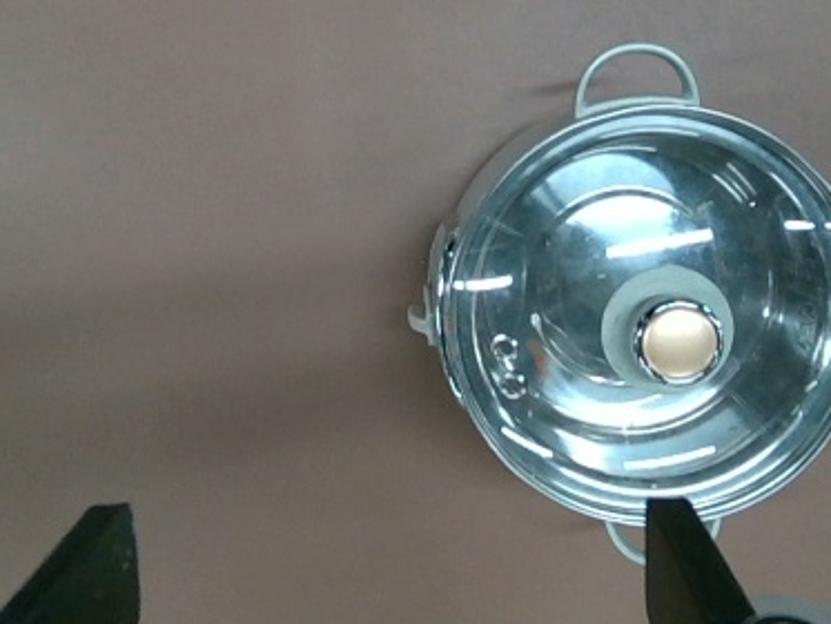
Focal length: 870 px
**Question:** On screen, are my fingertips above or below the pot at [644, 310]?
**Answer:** below

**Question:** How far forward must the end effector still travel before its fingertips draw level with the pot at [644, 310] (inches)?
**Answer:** 11.1

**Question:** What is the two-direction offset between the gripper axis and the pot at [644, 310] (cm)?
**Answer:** 11.5 to the right, then 3.0 down

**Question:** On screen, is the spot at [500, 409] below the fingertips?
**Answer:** no

